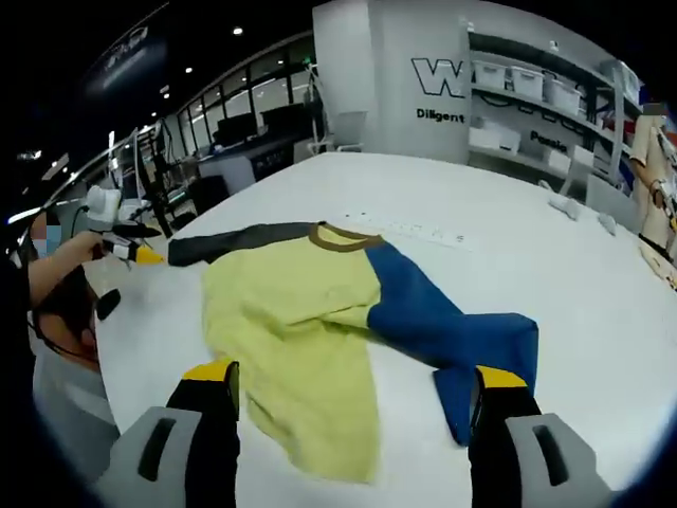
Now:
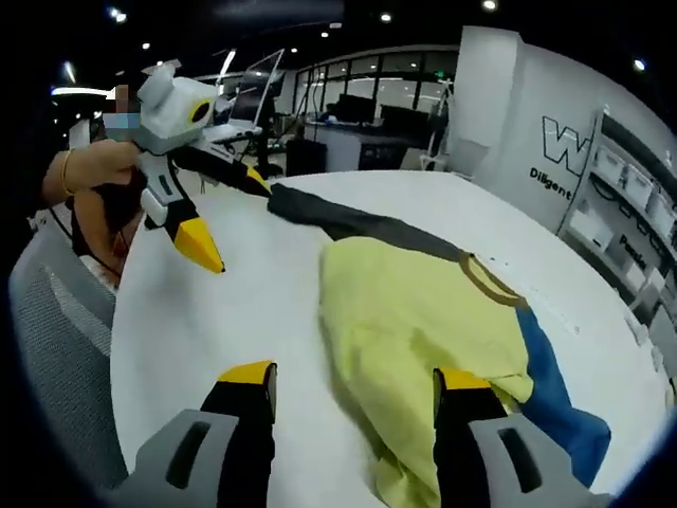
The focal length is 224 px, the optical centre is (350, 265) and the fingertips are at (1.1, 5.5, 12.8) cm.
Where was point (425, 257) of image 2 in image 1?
[277, 245]
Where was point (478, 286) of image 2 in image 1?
[325, 246]
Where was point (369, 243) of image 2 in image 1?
[230, 256]
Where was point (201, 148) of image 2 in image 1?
[111, 240]
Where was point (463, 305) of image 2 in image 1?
[309, 268]
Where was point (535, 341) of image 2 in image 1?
[391, 269]
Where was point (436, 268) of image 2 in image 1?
[286, 250]
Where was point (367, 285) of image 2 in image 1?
[224, 288]
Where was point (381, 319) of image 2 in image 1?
[240, 312]
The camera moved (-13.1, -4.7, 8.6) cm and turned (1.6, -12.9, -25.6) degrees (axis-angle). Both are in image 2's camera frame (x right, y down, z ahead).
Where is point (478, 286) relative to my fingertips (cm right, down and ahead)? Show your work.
Match in image 1: (325, 246)
Lens distortion: too large to triangulate
Depth by eye ≈ 28.4 cm
Right of the camera ≈ 18.4 cm
Down from the camera ≈ 3.0 cm
From the fingertips = (right, down, depth) - fingertips = (18.4, 3.0, 28.4) - (1.1, 5.5, 12.8) = (17.3, -2.5, 15.6) cm
Between the fingers? no
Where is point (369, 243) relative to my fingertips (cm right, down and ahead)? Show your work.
Match in image 1: (230, 256)
Lens distortion: too large to triangulate
Depth by eye ≈ 30.2 cm
Right of the camera = (x - centre x) · depth / focal length = (369 - 350) · 30.2 / 224 = 2.6 cm
Down from the camera = (y - centre y) · depth / focal length = (243 - 265) · 30.2 / 224 = -3.0 cm
From the fingertips = (right, down, depth) - fingertips = (2.6, -3.0, 30.2) - (1.1, 5.5, 12.8) = (1.5, -8.5, 17.4) cm
Between the fingers? no
